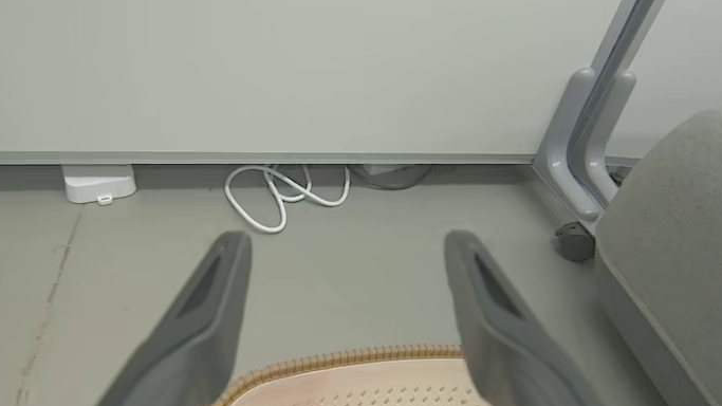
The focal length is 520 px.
Taking depth into account, what's the distance between pixel x=478, y=143 and pixel x=178, y=70? 0.472 m
Would you say pixel x=178, y=70 or pixel x=704, y=316 is farther from the camera? pixel x=178, y=70
farther from camera: pixel x=142, y=60 or pixel x=478, y=143? pixel x=478, y=143
is pixel x=355, y=81 nearer to camera compared to pixel x=457, y=154
Answer yes or no. yes
